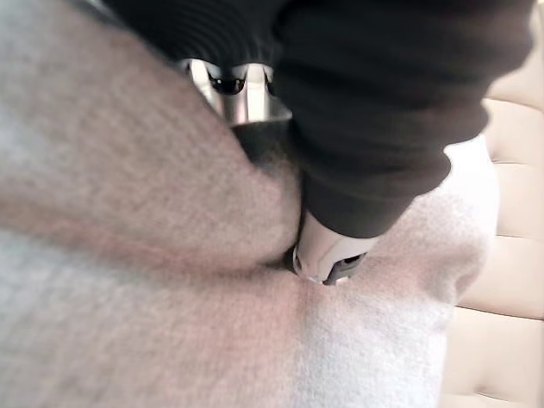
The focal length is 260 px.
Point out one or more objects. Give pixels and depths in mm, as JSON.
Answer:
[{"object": "cushion fabric", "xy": [126, 326], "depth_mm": 64}]

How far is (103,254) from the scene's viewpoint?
64 mm

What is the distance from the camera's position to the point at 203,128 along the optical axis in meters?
0.063

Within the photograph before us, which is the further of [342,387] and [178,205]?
[342,387]

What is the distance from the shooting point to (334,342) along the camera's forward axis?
0.105 metres

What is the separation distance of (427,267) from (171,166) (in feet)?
0.360

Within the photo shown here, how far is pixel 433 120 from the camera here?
52 mm

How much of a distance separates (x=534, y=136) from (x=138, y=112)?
118.2 centimetres

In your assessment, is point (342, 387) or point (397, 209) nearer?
point (397, 209)

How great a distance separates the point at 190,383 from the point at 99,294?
0.036 m

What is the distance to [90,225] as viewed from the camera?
0.061m

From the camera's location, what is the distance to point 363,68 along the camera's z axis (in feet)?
0.164

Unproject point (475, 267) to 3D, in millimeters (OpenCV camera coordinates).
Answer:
(92, 29, 115)

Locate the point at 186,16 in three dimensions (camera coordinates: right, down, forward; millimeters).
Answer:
(-20, -44, 63)

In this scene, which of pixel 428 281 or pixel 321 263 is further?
pixel 428 281

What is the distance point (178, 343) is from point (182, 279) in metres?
0.018

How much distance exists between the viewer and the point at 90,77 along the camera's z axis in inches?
2.06

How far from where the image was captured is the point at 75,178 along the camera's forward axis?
0.056 meters
